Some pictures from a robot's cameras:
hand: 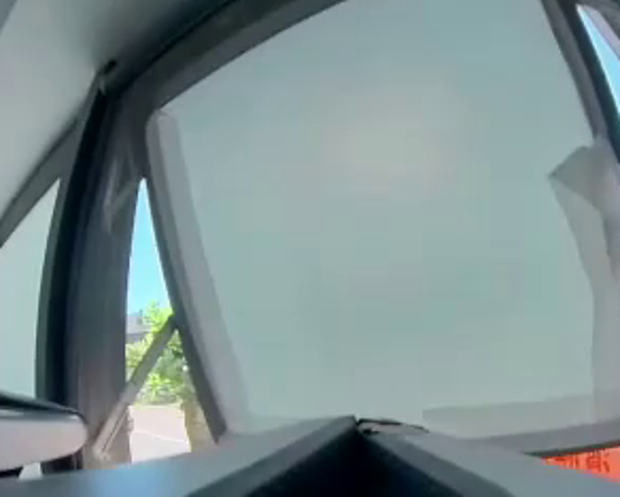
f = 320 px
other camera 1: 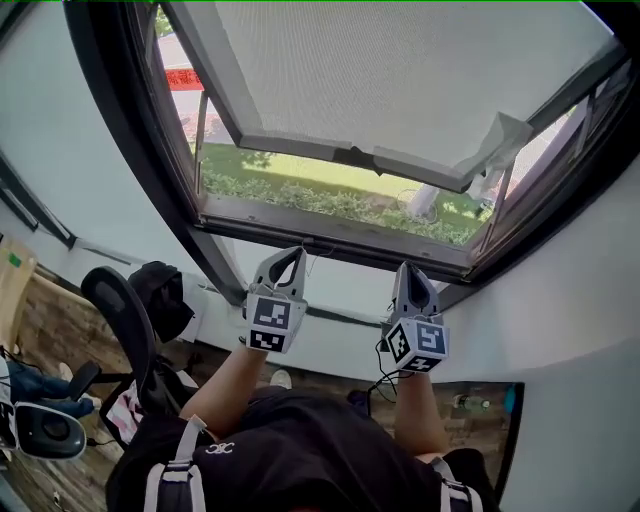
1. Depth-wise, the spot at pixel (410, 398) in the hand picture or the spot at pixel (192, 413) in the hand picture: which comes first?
the spot at pixel (410, 398) in the hand picture
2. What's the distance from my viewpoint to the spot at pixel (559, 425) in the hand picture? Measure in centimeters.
35 cm
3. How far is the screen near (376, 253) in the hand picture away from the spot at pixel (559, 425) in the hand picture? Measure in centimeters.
38 cm
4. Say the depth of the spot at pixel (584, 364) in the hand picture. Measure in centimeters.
33 cm
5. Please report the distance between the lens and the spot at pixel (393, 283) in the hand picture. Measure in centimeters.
46 cm
